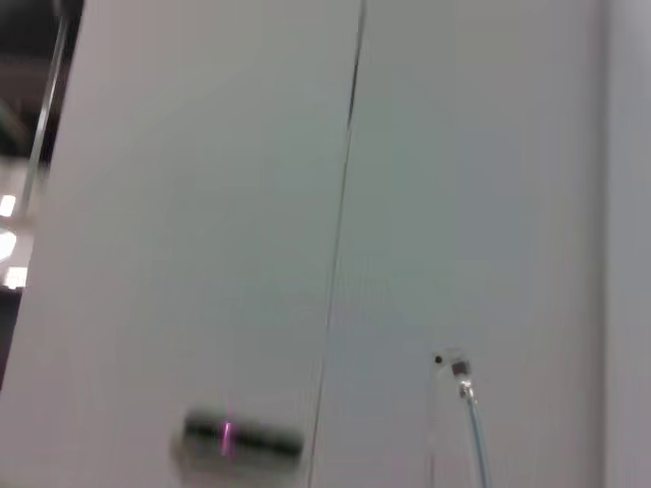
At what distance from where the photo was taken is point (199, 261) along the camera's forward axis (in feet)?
2.51

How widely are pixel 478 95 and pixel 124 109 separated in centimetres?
45.0

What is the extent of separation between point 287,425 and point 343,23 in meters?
0.51

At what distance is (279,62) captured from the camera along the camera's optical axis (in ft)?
2.62

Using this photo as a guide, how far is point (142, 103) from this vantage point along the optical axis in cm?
79.0

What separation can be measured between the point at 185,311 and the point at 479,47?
50.0cm

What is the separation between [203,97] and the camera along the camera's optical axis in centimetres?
79.3

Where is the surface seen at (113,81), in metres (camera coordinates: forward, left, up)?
(0.792, 0.279, 0.209)

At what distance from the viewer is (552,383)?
738 millimetres

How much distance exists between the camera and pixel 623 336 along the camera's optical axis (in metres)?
0.73

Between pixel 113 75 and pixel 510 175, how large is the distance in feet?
1.70

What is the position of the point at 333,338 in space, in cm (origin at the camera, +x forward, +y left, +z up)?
(75.2, -0.1, -11.3)

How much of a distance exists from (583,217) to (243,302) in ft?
1.42

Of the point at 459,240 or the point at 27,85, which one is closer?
the point at 459,240

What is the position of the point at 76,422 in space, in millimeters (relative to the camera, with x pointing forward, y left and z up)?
(741, 304, -211)

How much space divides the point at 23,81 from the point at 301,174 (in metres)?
2.87

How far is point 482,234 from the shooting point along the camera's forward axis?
762mm

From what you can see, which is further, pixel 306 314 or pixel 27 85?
pixel 27 85

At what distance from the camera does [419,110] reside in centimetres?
78.6

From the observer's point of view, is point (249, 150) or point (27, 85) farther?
point (27, 85)

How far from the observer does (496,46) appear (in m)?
0.80
